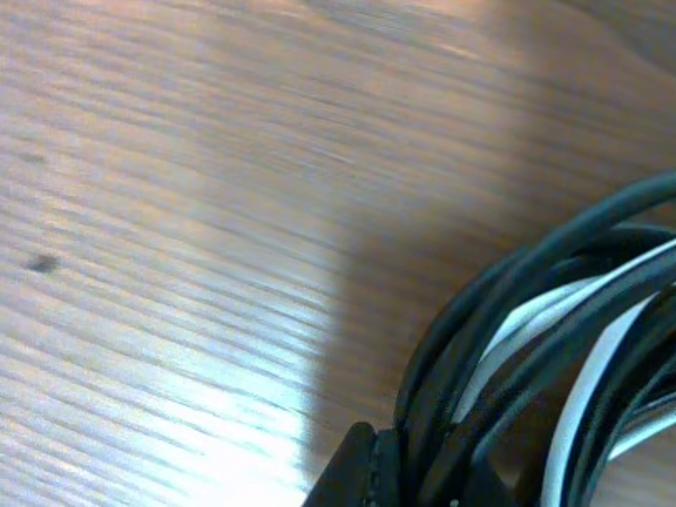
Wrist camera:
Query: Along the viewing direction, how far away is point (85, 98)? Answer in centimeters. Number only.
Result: 11.8
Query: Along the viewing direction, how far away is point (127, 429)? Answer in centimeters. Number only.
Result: 11.7
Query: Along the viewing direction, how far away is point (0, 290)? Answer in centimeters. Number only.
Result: 12.2
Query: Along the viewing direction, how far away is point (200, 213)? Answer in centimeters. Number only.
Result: 11.3
